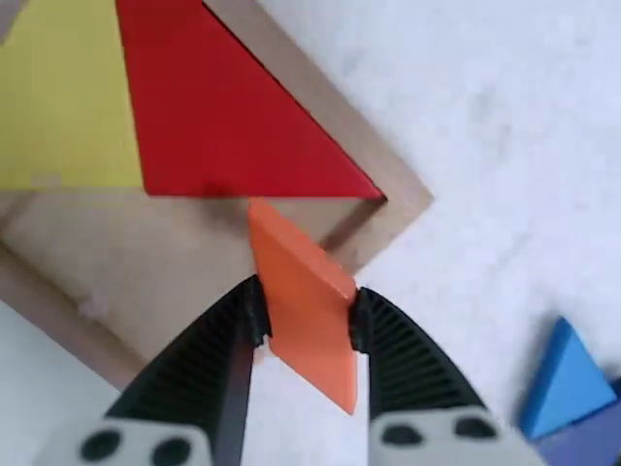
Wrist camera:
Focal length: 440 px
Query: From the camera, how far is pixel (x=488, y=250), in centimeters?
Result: Approximately 14.0 cm.
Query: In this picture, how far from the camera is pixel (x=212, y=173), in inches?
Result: The depth is 5.0 in.
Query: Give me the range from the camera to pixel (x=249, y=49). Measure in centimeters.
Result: Approximately 11.7 cm.
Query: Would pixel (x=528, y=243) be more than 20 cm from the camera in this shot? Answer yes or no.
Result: no
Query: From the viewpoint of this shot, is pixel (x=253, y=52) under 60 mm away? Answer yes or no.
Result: no
